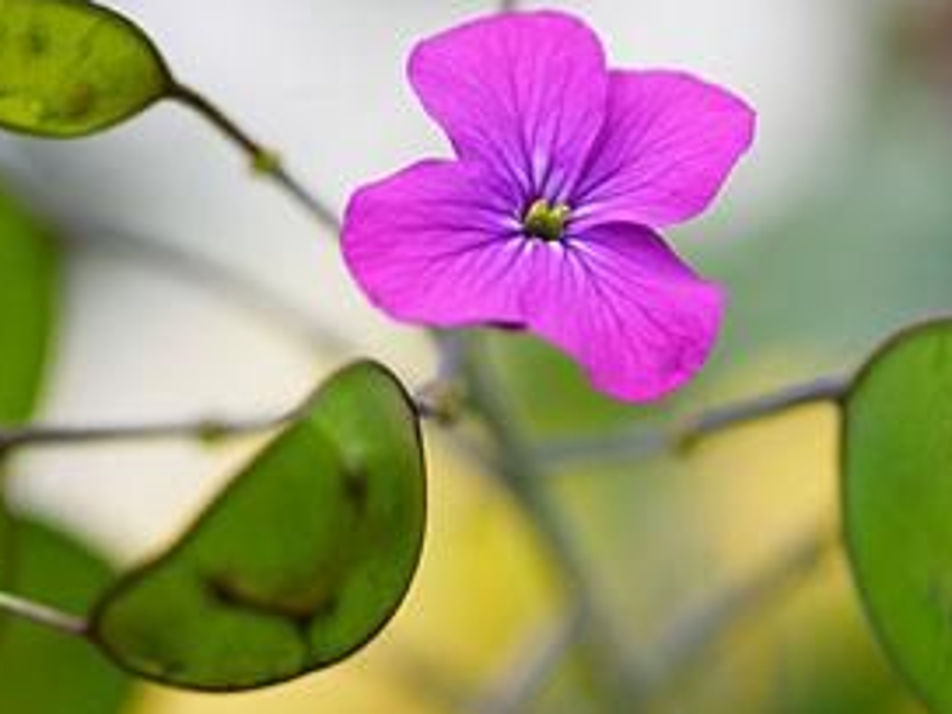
For the purple flower at x=554, y=201, the width is 0.023 metres.
To grasp the flower petal at x=621, y=309, the gripper must open about 0.012 metres.
The Euclidean distance from the purple flower at x=554, y=201 to the flower petal at x=621, y=309 measures 0.013 metres.
